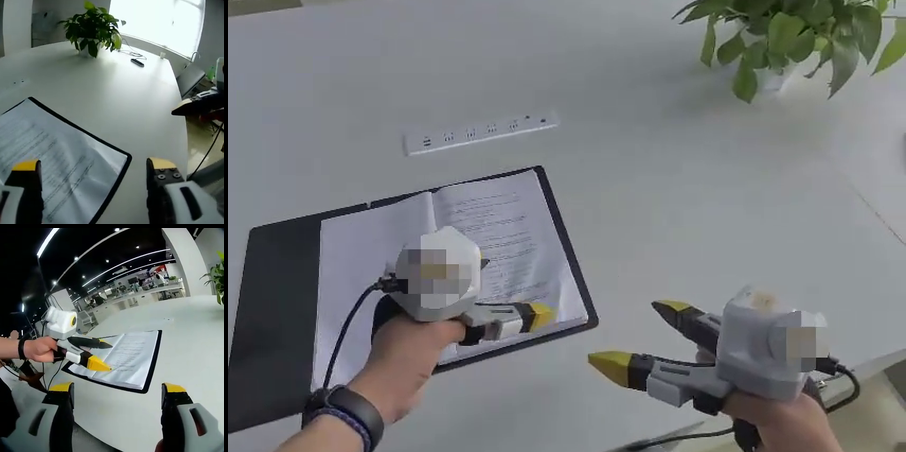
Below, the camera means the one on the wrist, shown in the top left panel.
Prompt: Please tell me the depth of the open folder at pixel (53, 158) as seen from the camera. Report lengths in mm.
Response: About 177 mm

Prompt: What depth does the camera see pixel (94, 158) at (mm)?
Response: About 196 mm

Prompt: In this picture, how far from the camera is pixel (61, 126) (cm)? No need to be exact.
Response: About 23 cm

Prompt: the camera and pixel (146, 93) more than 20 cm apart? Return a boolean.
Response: True

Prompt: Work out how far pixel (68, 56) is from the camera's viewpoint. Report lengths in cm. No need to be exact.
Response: About 64 cm

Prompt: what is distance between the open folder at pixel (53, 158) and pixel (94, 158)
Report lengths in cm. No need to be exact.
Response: About 7 cm

